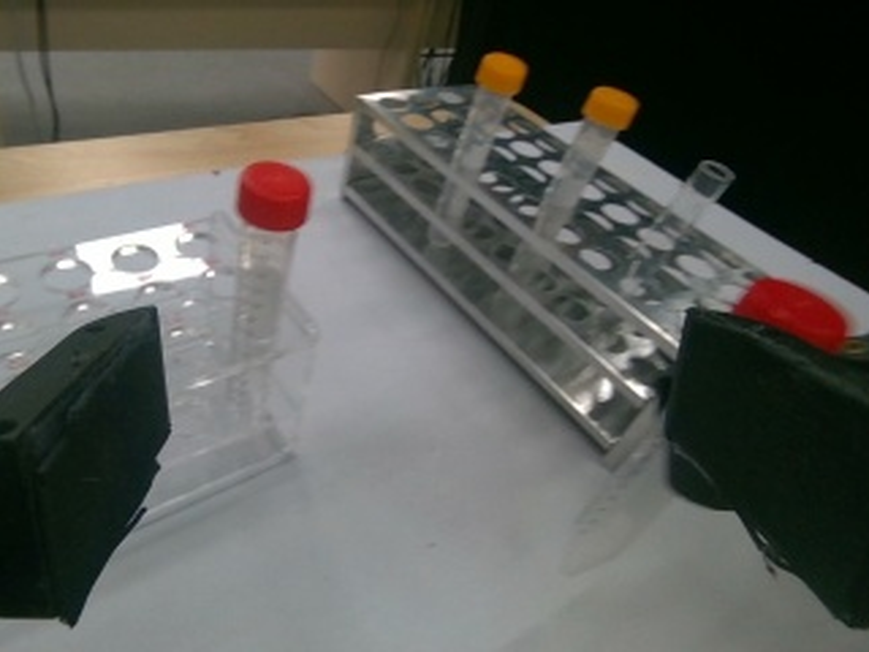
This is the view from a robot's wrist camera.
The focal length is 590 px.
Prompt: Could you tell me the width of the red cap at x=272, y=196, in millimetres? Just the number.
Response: 18

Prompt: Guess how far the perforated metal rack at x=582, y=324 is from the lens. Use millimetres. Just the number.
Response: 273

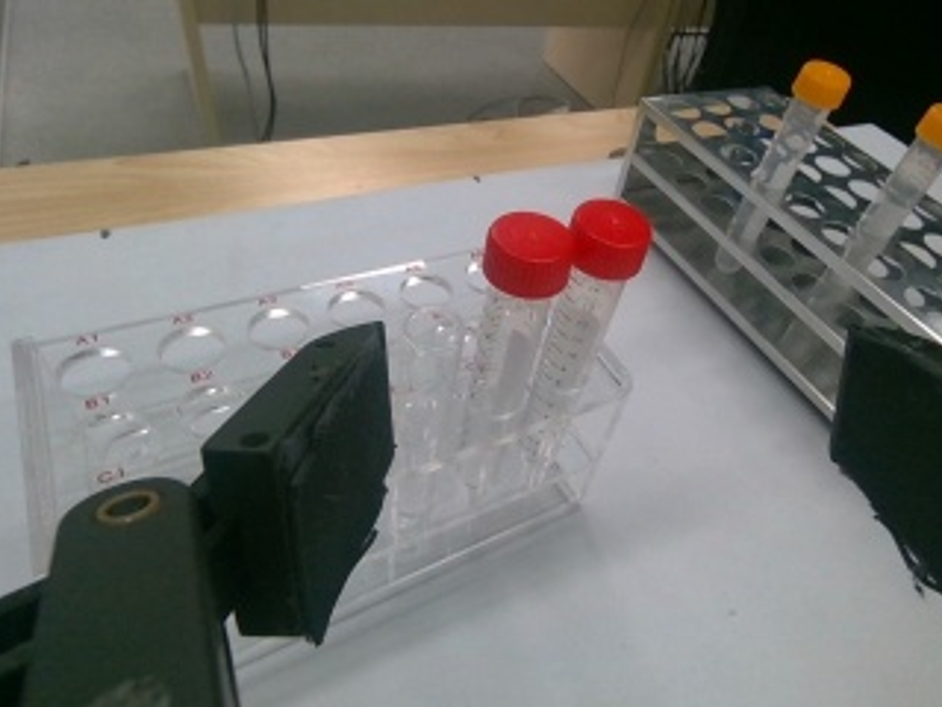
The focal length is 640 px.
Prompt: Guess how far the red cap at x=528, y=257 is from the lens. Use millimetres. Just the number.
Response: 143

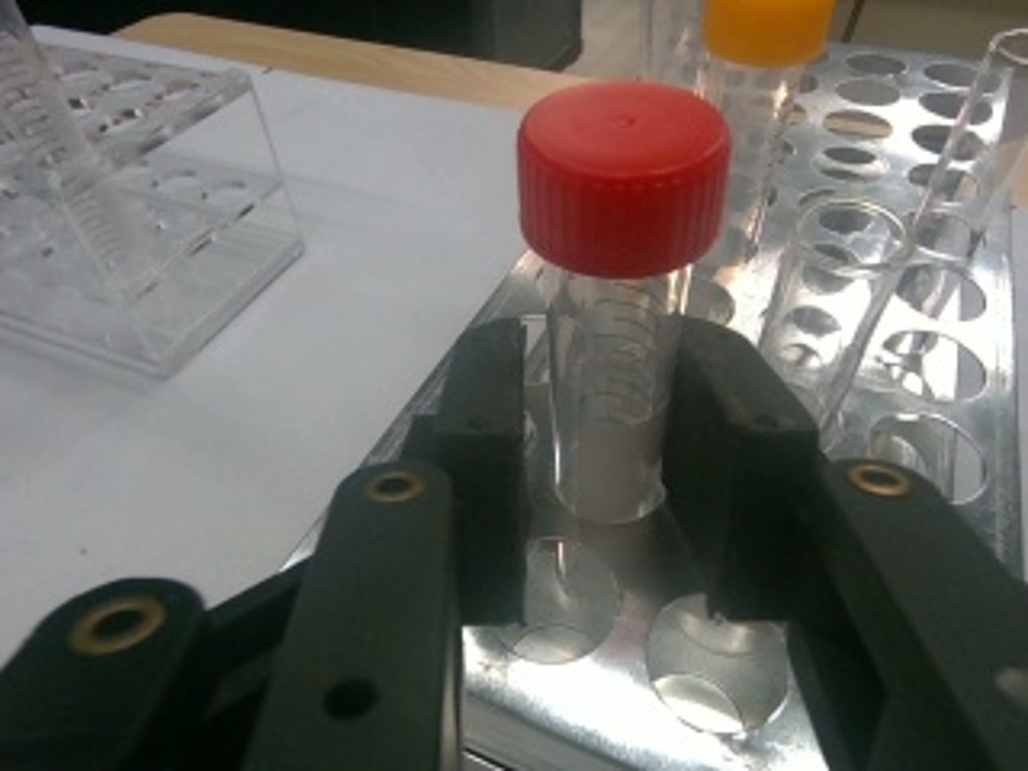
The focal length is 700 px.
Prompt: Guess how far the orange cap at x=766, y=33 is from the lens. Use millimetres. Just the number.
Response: 113

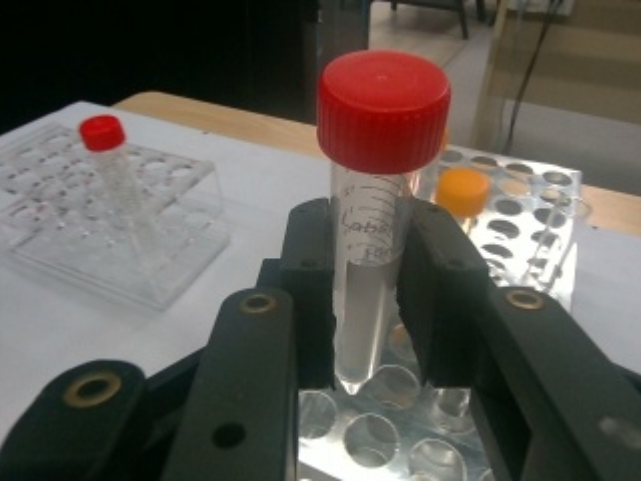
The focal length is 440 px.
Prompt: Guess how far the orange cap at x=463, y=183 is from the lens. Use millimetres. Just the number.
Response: 177

